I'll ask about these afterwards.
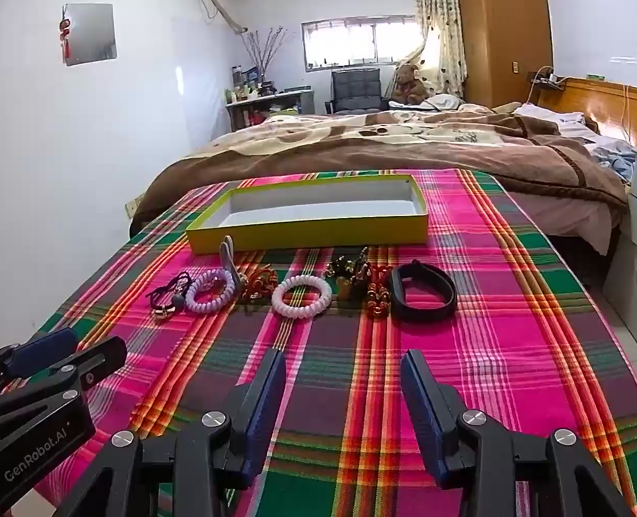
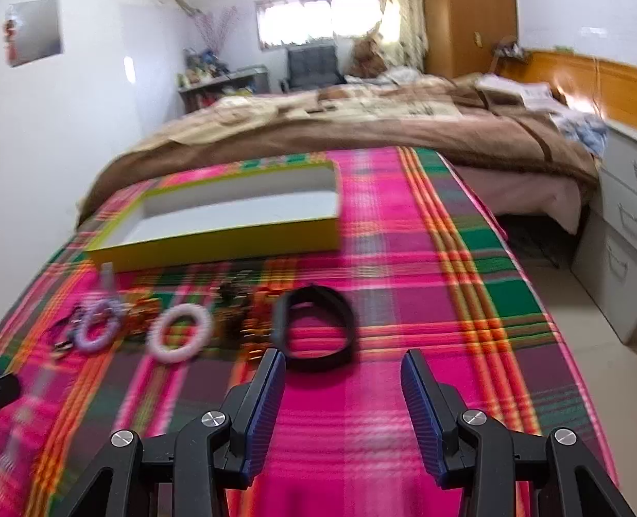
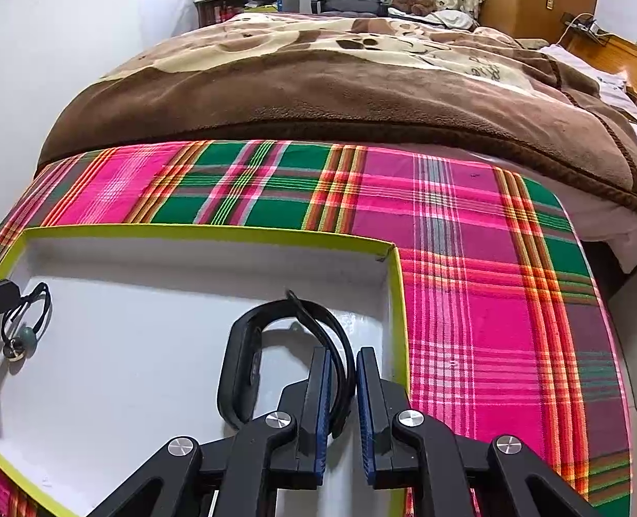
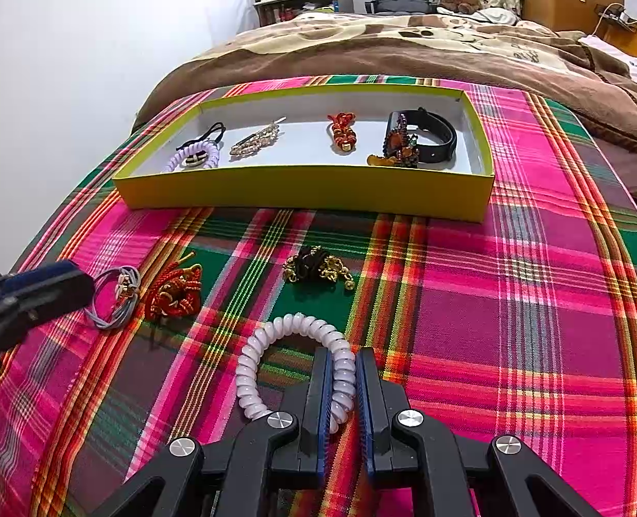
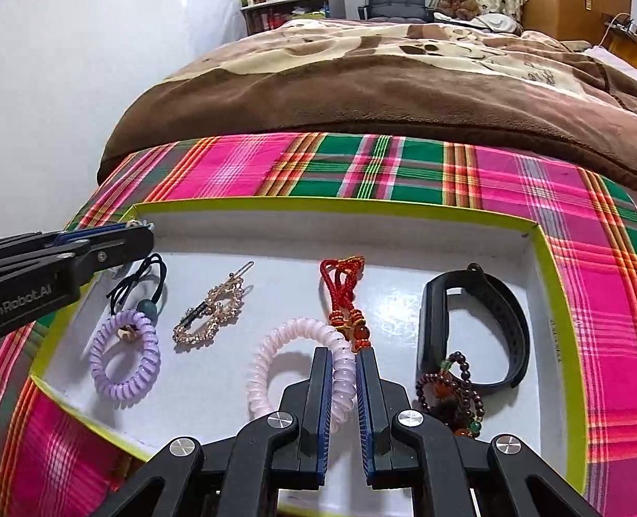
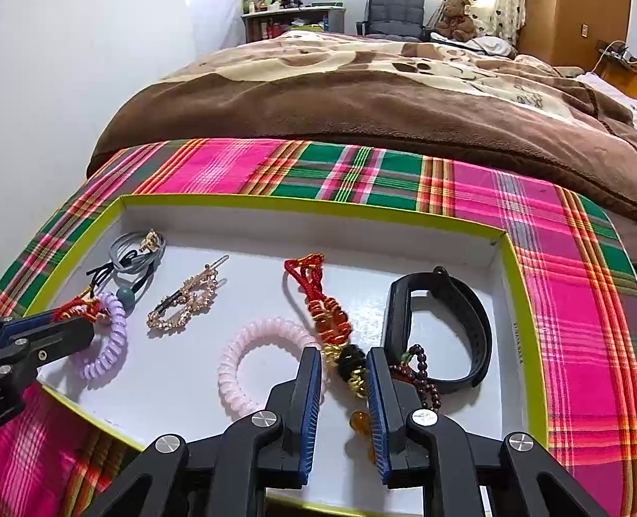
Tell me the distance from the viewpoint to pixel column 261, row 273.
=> I'd estimate 18.9 cm.
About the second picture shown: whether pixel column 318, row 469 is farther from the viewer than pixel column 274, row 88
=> No
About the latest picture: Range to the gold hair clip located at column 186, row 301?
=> It's 17.4 cm away.
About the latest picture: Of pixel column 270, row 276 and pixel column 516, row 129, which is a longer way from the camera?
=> Pixel column 516, row 129 is the more distant one.
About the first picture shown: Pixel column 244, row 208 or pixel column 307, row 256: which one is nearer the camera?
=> The nearer one is pixel column 307, row 256.
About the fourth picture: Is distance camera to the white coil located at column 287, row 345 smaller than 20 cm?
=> Yes
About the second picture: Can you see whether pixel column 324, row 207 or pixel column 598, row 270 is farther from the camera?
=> Pixel column 598, row 270 lies farther out.
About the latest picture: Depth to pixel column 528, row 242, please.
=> Maybe 20.1 cm.
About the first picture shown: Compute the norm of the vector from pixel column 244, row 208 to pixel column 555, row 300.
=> Roughly 43.2 cm in a straight line.
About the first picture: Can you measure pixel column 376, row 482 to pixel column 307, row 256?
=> About 23.9 cm apart.
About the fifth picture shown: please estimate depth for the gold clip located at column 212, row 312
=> It's roughly 17.1 cm from the lens.
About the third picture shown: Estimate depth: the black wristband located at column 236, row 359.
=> Somewhere near 11.9 cm.
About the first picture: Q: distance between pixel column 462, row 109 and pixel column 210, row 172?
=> Close to 136.5 cm.
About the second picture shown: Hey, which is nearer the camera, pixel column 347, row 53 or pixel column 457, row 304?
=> Should be pixel column 457, row 304.
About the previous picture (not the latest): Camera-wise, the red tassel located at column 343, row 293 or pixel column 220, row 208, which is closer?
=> The closer one is the red tassel located at column 343, row 293.
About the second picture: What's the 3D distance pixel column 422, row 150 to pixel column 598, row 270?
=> They're about 80.7 cm apart.
